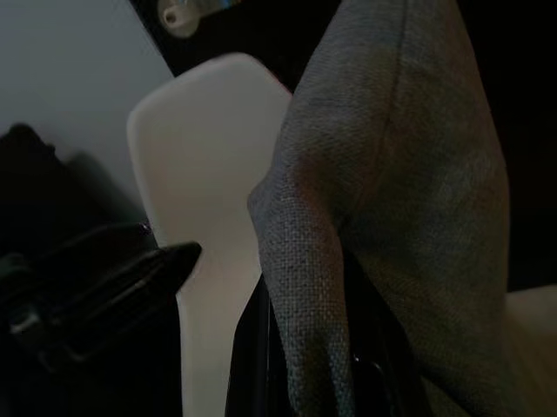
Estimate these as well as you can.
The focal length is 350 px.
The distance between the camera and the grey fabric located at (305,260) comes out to 6.8 cm.
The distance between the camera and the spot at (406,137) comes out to 10.1 cm.
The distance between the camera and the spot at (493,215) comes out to 10.6 cm.
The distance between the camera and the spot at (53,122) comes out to 77.8 cm.
